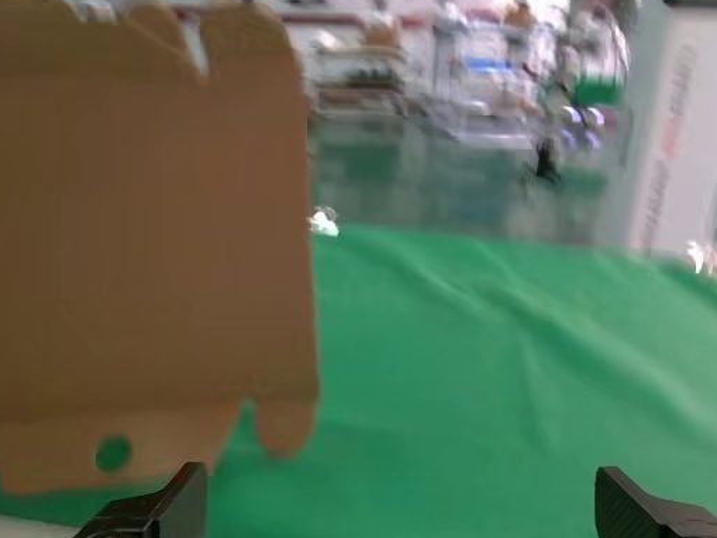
The estimated depth of point (409, 402) from the camera is 0.424 metres.
The front-to-back separation from point (707, 128) back to point (399, 80) is 3.068 metres.
As the crow flies, point (475, 255) to point (399, 80) is 3.906 metres.
Point (510, 420) sits 0.406 metres from the camera.
Taking depth into account, point (409, 402) and point (510, 420) are 0.076 metres apart.
Between point (450, 66) and point (475, 255), the more distant from the lens is point (450, 66).
As far as I can tell, point (510, 37) is 4.012 metres from the camera.
